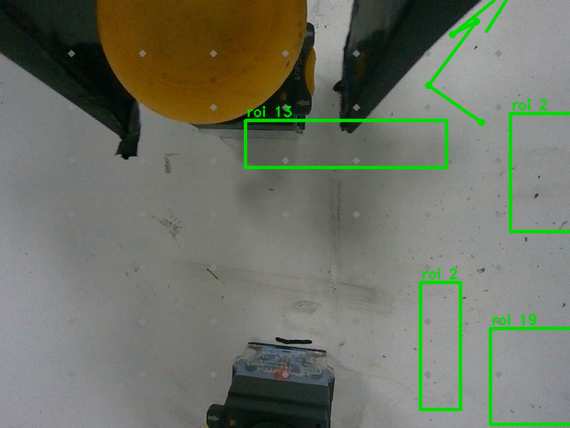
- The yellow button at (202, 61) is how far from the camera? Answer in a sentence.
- The range from the camera to the yellow button at (202, 61) is 6.3 centimeters.
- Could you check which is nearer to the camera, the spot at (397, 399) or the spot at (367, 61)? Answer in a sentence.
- Out of the spot at (397, 399) and the spot at (367, 61), closest to the camera is the spot at (367, 61).
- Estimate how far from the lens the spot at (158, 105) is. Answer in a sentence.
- The range from the camera to the spot at (158, 105) is 6.7 centimeters.
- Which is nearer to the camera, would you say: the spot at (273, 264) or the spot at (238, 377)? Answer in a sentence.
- When the spot at (273, 264) and the spot at (238, 377) are compared by distance to the camera, the closer is the spot at (238, 377).
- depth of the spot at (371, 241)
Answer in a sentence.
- The image puts the spot at (371, 241) at a depth of 14.1 centimeters.
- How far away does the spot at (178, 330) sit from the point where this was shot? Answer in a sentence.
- The range from the camera to the spot at (178, 330) is 15.2 centimeters.
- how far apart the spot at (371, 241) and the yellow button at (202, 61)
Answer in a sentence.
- The straight-line distance between the spot at (371, 241) and the yellow button at (202, 61) is 10.0 centimeters.
